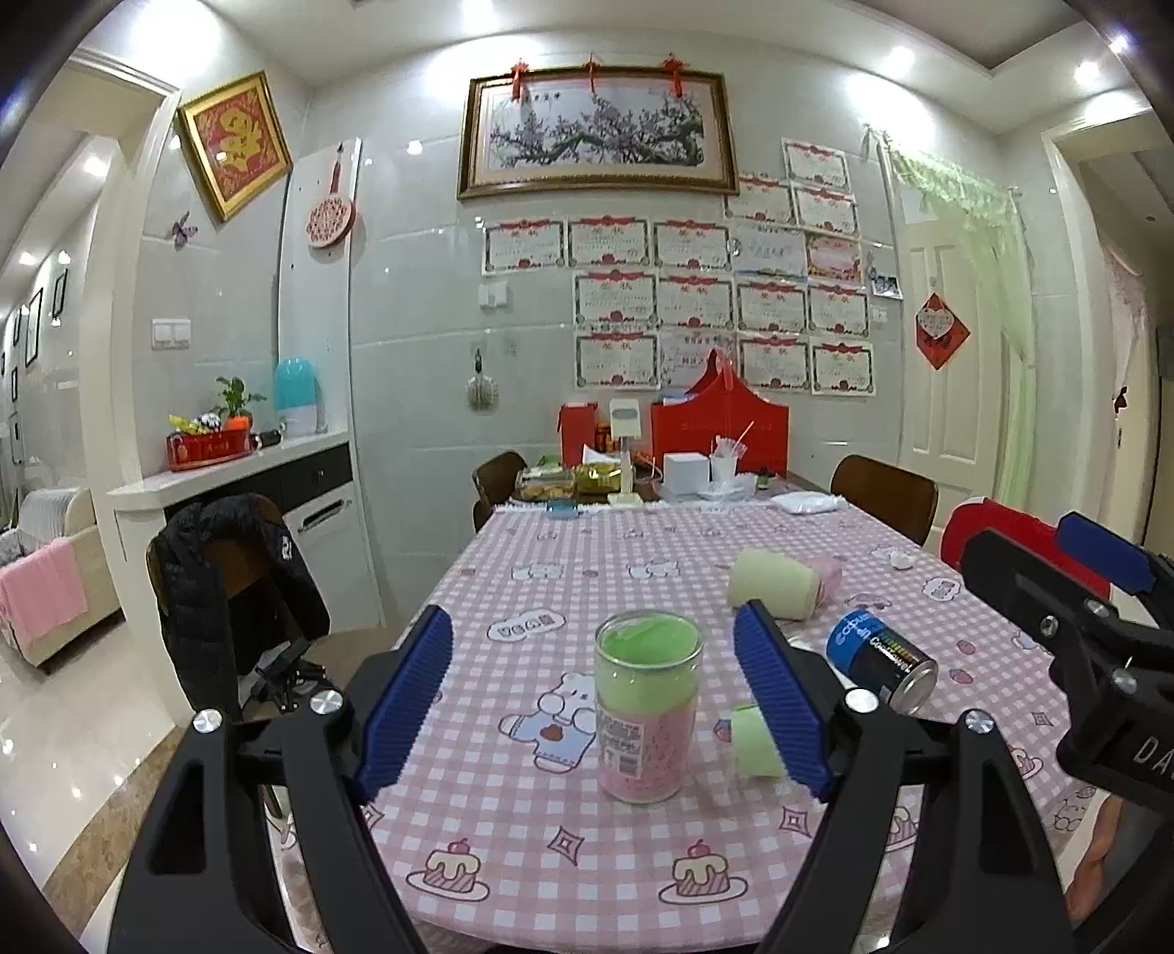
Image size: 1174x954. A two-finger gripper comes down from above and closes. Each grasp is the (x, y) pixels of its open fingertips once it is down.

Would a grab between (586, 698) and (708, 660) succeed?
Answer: Yes

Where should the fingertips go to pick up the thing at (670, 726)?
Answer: [[580, 669], [715, 673]]

